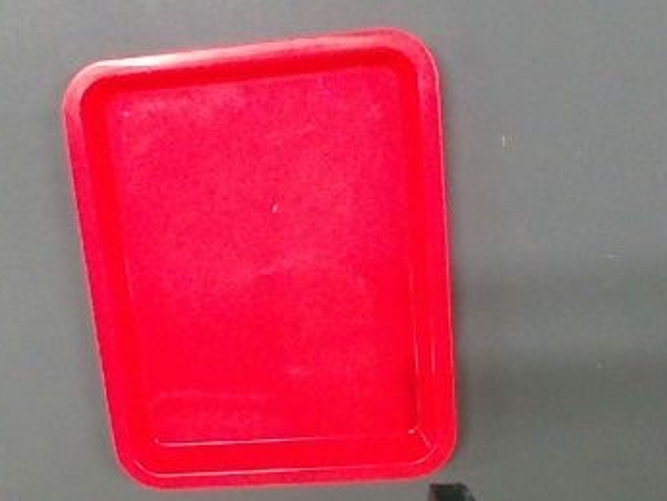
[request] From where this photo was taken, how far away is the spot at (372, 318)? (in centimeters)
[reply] 58.1
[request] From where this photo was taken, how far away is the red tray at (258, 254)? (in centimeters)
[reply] 57.0
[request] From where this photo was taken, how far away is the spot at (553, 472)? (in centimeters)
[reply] 61.1
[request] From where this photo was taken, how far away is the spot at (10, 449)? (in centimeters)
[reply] 60.9
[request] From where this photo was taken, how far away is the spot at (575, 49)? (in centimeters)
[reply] 54.0
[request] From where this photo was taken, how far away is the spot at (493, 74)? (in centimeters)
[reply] 54.4
